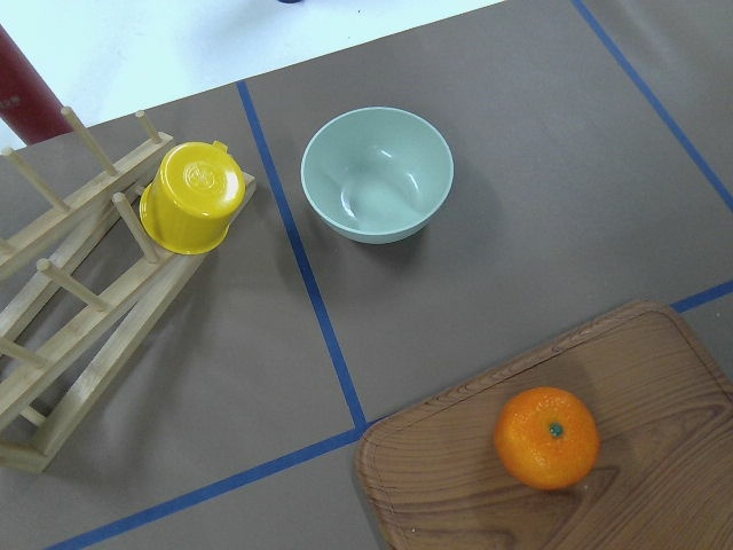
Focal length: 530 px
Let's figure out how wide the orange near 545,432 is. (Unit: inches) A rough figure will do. Approx. 3 in
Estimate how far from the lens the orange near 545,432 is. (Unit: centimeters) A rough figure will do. Approx. 36 cm
